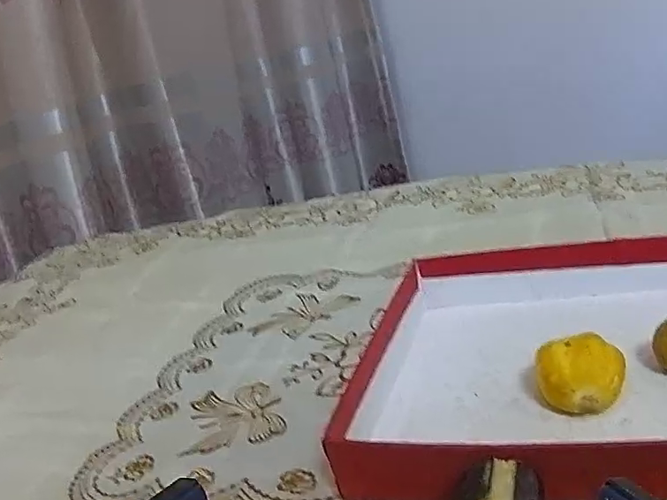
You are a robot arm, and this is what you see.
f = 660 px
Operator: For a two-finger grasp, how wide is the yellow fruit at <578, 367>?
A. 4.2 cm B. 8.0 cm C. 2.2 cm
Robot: A
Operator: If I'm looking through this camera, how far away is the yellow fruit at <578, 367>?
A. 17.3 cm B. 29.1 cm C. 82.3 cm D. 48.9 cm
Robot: B
